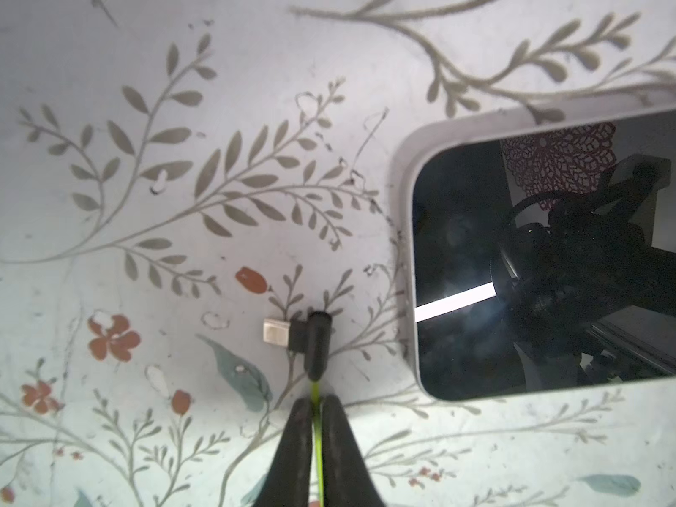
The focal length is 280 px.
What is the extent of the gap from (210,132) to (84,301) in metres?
0.062

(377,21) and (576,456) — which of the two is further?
(576,456)

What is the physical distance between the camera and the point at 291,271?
8.2 cm

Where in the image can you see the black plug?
(310, 342)

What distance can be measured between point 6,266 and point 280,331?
82 mm

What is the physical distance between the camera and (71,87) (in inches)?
2.60

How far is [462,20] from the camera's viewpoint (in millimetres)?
66

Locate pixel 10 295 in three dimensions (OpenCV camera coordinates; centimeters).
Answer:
(-9.9, 1.2, 8.0)

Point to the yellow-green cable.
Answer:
(318, 439)

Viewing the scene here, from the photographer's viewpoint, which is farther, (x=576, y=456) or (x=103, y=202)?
(x=576, y=456)

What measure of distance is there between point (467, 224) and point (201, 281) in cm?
7.7

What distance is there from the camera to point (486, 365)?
0.092 meters

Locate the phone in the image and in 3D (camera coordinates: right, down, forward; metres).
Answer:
(552, 264), at (0.060, 0.003, 0.082)

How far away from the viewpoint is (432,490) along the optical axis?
10.8 centimetres

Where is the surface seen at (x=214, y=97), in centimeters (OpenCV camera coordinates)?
(-3.0, -3.6, 6.8)

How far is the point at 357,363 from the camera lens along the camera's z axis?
9.0cm

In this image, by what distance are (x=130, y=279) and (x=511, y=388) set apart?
0.401 ft

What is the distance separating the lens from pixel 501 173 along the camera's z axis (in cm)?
7.6

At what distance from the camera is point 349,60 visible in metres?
0.067
